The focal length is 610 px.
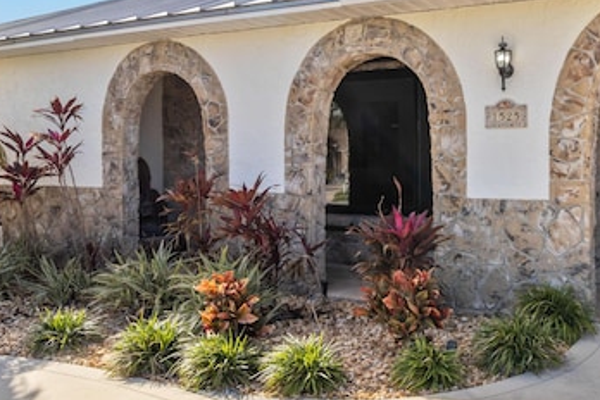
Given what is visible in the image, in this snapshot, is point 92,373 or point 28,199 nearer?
point 92,373

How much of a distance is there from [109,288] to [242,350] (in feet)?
7.84

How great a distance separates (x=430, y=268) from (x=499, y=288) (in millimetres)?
774

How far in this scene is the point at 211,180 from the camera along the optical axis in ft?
24.7

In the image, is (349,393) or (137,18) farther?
(137,18)

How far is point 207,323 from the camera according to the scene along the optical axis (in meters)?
5.20

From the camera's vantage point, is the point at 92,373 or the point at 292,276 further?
the point at 292,276

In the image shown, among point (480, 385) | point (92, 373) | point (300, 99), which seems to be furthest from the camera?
point (300, 99)

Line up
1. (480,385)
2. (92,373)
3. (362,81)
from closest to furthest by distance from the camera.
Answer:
(480,385), (92,373), (362,81)

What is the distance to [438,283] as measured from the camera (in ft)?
20.3

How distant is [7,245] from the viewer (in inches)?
342

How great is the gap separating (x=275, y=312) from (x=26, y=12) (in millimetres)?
12010

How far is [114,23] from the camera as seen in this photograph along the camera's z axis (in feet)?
25.9

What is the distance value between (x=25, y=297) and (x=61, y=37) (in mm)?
3379

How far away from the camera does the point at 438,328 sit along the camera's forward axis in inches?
213

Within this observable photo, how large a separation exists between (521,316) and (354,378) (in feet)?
4.83

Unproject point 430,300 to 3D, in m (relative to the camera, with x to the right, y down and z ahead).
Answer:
(1.07, 0.82, 4.94)

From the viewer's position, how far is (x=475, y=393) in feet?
13.6

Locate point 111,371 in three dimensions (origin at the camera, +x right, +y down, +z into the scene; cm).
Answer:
(-143, 132, 510)

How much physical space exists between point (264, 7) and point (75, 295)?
386cm

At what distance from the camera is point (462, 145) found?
6.02 meters

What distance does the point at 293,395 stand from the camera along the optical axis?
14.3 ft

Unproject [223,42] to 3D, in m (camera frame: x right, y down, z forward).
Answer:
(-0.92, -1.95, 7.63)
